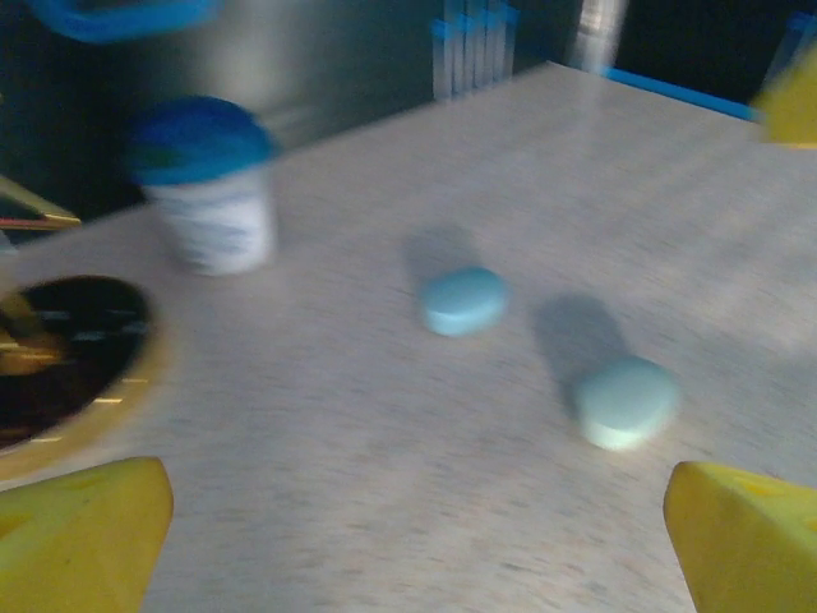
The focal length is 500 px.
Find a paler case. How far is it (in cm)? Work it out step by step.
Pixel: (624, 400)
Edges: (606, 367), (646, 438)
Size in the image = √((646 − 606)² + (438 − 367)²) = 81 px
Actual size ≈ 4.3 cm
Depth = focal length × actual size ÷ size in the image = 500 × 4.3 ÷ 81 = 26.5 cm
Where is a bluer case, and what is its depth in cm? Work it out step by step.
Pixel: (462, 300)
Edges: (424, 313), (507, 288)
Size in the image = √((507 − 424)² + (313 − 288)²) = 87 px
Actual size ≈ 6.0 cm
Depth = focal length × actual size ÷ size in the image = 500 × 6.0 ÷ 87 = 34.5 cm
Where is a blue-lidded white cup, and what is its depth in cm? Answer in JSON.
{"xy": [204, 192], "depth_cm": 32.9}
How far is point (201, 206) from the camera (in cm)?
33.7
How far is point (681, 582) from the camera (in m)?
0.221
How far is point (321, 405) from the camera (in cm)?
29.9
